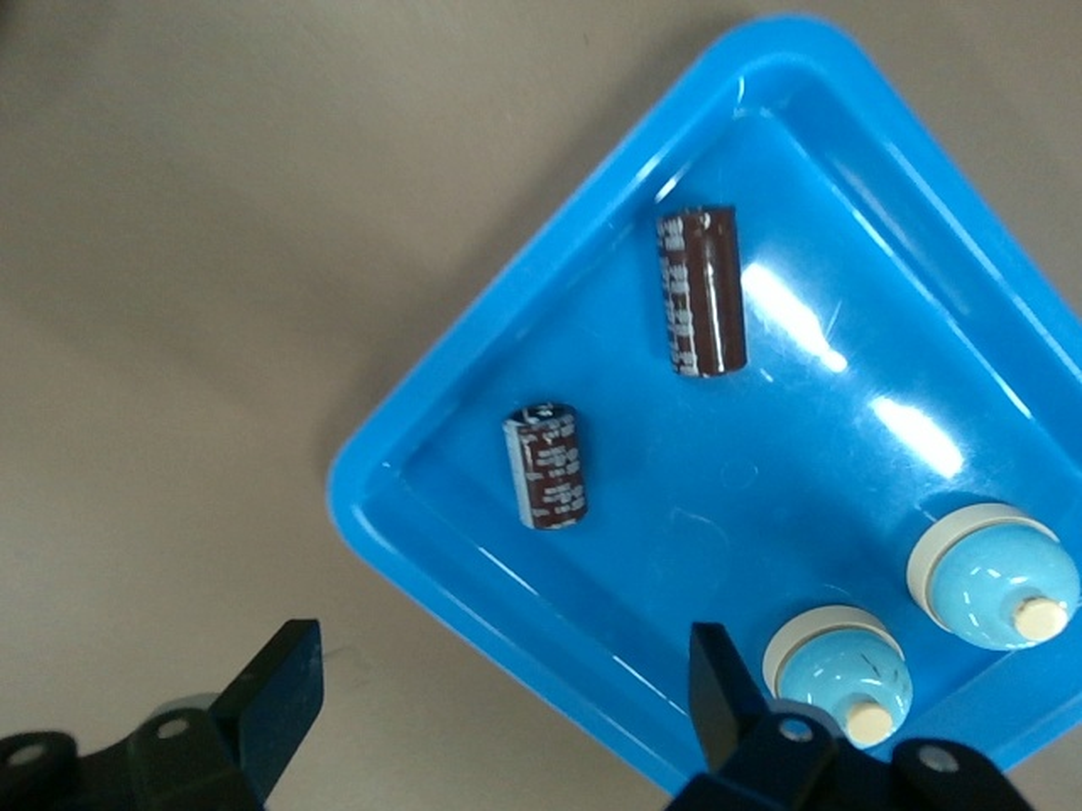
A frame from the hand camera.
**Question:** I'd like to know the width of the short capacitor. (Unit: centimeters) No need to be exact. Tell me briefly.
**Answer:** Maybe 3 centimetres.

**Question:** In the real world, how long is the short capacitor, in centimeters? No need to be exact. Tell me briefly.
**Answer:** It measures roughly 5 centimetres.

